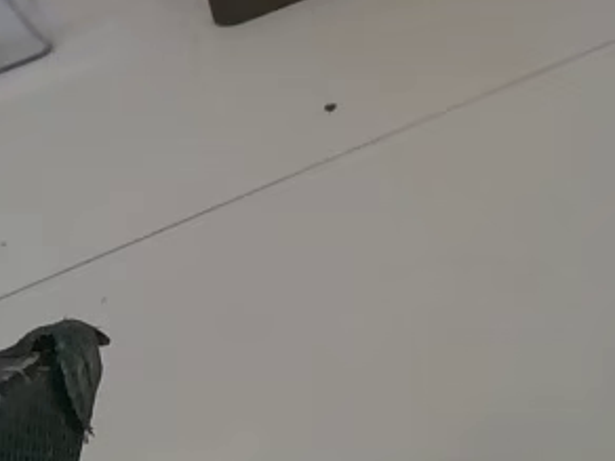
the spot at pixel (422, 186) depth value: 10.8in
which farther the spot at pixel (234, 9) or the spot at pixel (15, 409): The spot at pixel (234, 9)
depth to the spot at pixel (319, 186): 11.3in
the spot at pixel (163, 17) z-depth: 18.4in
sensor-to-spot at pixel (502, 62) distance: 13.2in
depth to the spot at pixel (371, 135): 12.1in
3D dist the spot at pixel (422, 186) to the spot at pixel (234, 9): 7.8in
